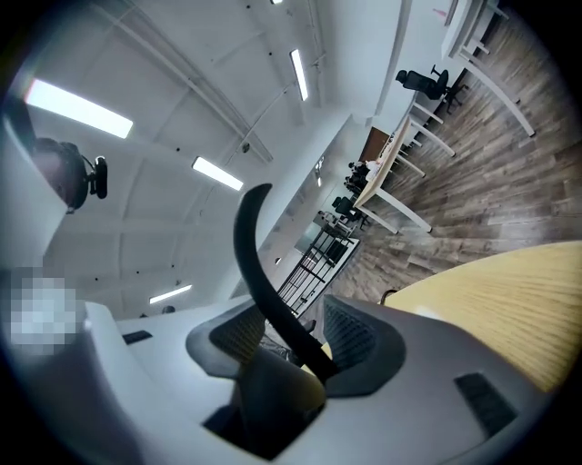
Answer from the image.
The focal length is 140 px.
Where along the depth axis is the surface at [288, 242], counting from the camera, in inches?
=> I'd estimate 220.2 inches.
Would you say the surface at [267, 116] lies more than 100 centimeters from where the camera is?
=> Yep.
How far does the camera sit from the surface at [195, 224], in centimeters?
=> It's about 324.3 centimeters away.
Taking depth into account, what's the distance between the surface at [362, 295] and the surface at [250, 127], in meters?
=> Straight line: 3.934 meters.
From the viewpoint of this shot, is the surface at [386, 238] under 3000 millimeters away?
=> Yep.
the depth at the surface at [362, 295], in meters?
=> 1.592 meters.
